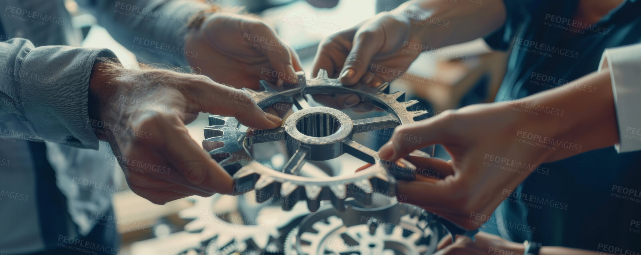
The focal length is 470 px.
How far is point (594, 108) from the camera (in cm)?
41.7
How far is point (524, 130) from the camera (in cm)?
41.3
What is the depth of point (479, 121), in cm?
40.6
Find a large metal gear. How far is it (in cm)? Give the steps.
Pixel: (312, 145)
Edge pixels: (208, 150), (424, 152)
Apparent size = √((424 - 208)² + (152 - 150)²) = 216 px
Real size ≈ 21.0 cm
Depth = focal length · real size / apparent size = 470 · 21.0 / 216 = 45.7 cm
